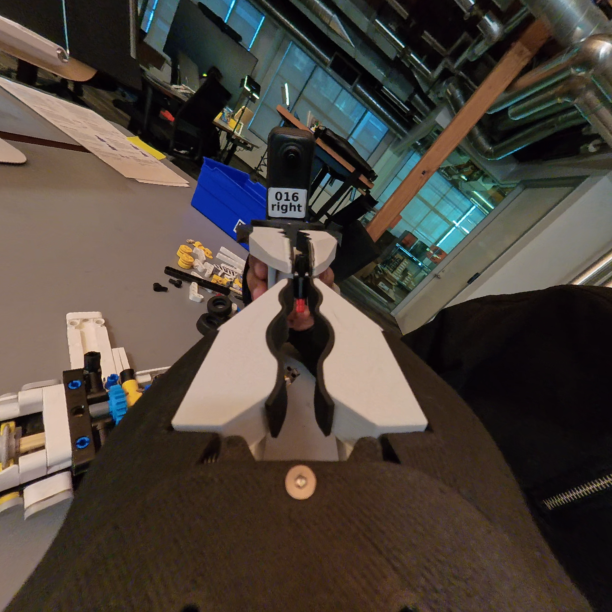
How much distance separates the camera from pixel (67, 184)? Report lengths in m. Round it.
0.4m

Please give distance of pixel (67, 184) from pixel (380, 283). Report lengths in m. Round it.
5.0m

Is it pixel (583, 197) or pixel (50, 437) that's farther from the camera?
pixel (583, 197)

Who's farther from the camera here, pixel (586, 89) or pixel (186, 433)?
pixel (586, 89)

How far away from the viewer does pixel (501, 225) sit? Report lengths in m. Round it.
3.3m

